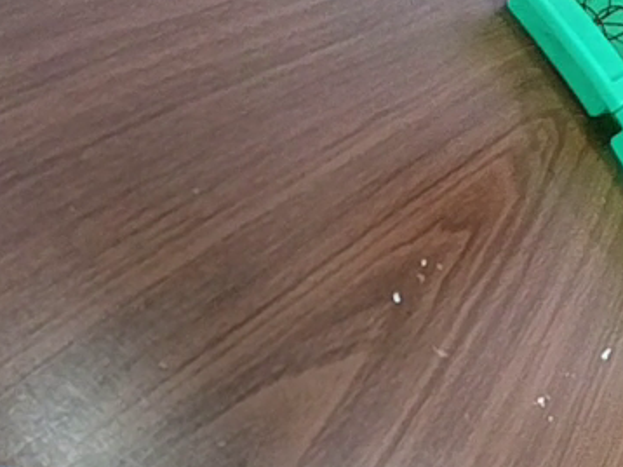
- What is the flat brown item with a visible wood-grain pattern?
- A tabletop
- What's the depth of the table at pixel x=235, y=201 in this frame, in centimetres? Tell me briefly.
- Roughly 19 cm.
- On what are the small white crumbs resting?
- The small white crumbs are resting on the brown wood-grain surface.
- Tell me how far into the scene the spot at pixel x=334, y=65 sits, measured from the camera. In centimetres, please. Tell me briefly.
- Depth: 25 cm.
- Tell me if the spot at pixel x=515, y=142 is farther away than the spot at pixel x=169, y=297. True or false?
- True
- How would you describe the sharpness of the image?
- Somewhat soft and slightly blurry
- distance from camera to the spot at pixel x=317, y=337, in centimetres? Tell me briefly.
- Its depth is about 18 cm.
